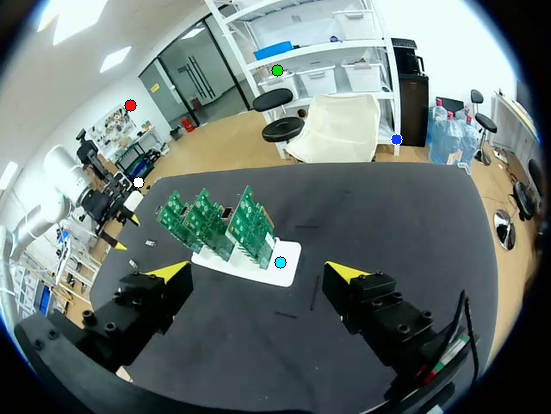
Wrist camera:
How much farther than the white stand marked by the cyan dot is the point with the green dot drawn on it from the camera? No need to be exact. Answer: About 1.2 metres.
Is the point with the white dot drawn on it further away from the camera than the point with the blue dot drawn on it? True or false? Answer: True
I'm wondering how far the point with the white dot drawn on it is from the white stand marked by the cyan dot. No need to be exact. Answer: Around 3.9 metres.
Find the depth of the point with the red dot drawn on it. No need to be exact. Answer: Depth: 3.0 metres.
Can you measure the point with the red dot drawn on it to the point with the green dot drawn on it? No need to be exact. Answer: My estimate is 3.7 metres.
